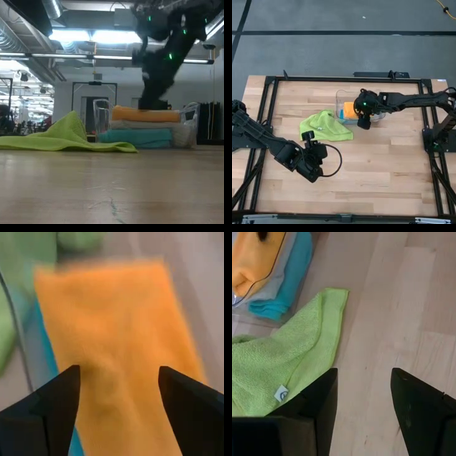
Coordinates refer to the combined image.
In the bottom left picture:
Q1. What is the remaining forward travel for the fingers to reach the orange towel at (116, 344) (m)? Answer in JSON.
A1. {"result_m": 0.014}

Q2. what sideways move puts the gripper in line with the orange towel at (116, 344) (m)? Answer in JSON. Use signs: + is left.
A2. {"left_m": 0.003}

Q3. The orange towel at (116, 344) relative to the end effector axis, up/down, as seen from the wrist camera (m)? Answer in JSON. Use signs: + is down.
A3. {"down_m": -0.015}

